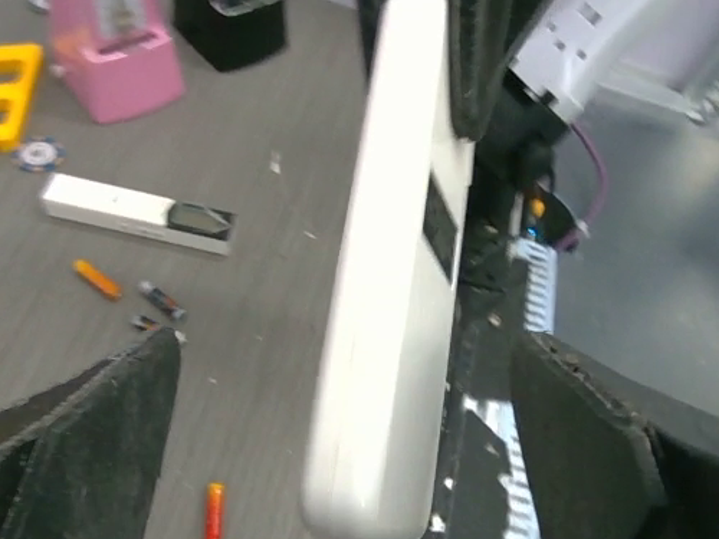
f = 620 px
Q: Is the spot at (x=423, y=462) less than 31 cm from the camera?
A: Yes.
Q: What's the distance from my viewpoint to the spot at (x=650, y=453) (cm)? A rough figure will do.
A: 8 cm.
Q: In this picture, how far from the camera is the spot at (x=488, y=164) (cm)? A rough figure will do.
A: 51 cm.
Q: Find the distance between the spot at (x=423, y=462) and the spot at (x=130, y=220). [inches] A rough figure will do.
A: 17 in.
